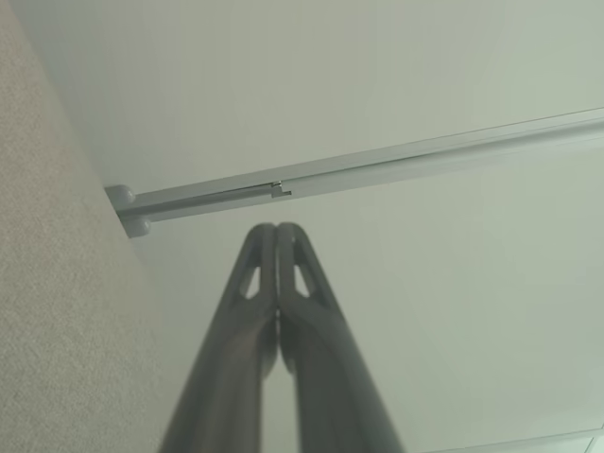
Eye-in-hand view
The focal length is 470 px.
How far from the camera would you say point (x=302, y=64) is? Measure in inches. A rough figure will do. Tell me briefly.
Relative to the camera, point (x=302, y=64) sits at a depth of 25 inches.
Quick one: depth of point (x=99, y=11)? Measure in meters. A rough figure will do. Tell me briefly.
The depth of point (x=99, y=11) is 0.58 meters.
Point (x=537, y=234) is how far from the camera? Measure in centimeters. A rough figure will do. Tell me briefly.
Along the camera's viewing axis, point (x=537, y=234) is 83 centimeters out.
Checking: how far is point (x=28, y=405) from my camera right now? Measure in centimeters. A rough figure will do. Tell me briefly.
The distance between the lens and point (x=28, y=405) is 22 centimeters.
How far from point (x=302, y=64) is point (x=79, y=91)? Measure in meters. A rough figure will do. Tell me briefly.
The direct distance between point (x=79, y=91) and point (x=302, y=64) works out to 0.33 meters.
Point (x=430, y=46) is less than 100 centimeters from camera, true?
Yes
